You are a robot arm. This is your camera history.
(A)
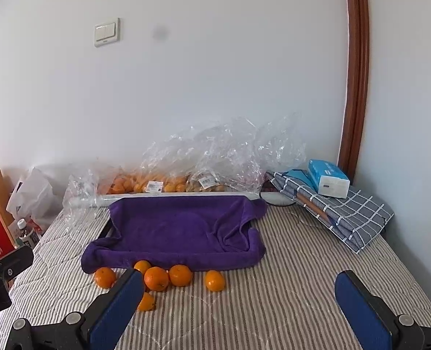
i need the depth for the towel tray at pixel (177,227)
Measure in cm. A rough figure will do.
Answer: About 49 cm.
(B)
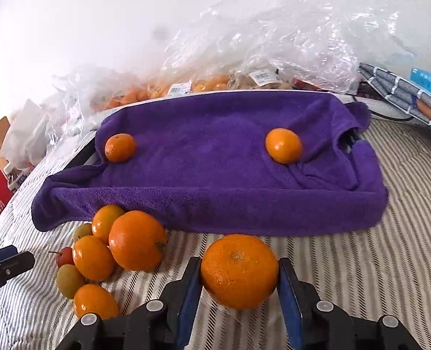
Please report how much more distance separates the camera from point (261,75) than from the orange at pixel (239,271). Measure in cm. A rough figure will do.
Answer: Point (261,75) is farther by 25 cm.
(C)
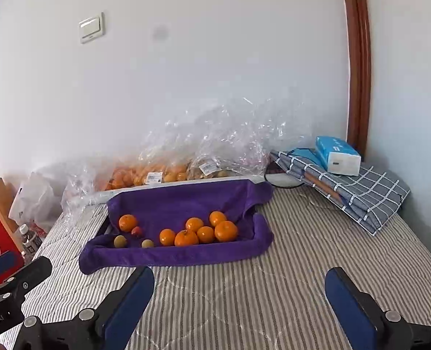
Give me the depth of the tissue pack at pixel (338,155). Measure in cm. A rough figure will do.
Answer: Roughly 47 cm.
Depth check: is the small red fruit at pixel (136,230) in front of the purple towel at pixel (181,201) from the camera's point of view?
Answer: Yep
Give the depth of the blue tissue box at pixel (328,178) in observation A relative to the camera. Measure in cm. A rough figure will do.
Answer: Its depth is about 52 cm.
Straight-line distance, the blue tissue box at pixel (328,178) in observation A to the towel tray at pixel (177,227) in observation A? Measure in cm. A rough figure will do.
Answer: Looks like 39 cm.
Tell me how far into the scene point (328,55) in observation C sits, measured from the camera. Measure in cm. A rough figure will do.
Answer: Estimated at 56 cm.
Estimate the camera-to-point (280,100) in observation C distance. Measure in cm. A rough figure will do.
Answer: I'd say 63 cm.
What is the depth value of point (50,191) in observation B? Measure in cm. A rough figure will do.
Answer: Depth: 20 cm.
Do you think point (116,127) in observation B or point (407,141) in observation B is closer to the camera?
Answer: Going with point (407,141) in observation B.
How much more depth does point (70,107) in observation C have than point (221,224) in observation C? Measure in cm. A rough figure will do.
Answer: Around 23 cm deeper.
